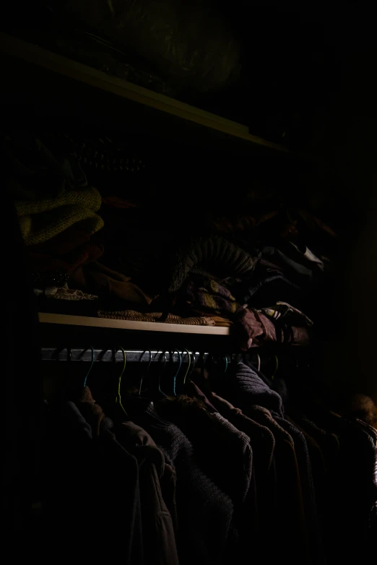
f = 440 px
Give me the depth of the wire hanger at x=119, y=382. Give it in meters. Close to 0.975 meters.
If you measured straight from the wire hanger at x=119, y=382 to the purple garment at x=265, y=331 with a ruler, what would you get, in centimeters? The distance is about 38.5 centimeters.
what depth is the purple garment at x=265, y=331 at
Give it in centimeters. That's 110.3 centimeters.
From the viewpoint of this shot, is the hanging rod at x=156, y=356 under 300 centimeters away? Yes.
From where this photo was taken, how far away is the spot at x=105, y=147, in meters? 0.961 meters from the camera.
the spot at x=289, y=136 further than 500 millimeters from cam Yes.
